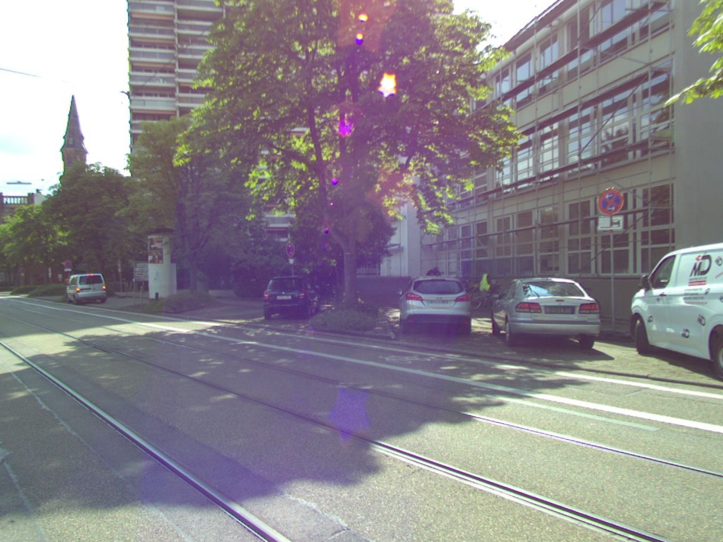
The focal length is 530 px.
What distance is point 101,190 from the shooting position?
128 feet

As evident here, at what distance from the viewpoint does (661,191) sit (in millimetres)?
20191

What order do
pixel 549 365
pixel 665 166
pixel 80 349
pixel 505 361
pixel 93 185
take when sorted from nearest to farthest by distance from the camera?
pixel 549 365 < pixel 505 361 < pixel 80 349 < pixel 665 166 < pixel 93 185

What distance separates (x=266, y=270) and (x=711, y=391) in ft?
80.7

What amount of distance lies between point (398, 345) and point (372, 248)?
13436 millimetres

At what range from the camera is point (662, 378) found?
314 inches

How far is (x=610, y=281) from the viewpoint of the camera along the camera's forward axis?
17894mm

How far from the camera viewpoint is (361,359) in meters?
9.30

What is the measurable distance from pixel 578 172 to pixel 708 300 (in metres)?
14.9

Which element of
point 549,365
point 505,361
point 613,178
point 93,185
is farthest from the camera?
point 93,185

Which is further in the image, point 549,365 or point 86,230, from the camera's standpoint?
point 86,230

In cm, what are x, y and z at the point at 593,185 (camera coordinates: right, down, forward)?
(839, -303, 2037)

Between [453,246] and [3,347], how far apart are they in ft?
90.6

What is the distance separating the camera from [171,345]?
433 inches

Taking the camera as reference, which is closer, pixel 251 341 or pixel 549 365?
pixel 549 365

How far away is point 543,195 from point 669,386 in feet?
55.6

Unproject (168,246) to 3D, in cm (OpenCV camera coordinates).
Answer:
(-1105, -134, 2947)

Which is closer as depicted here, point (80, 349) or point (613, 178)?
point (80, 349)

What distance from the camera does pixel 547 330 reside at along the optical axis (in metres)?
10.6

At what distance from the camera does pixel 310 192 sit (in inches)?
840

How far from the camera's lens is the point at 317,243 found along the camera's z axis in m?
24.5

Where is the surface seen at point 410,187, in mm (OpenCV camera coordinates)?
(1883, -3186, 21146)

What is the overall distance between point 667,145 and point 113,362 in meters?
16.6
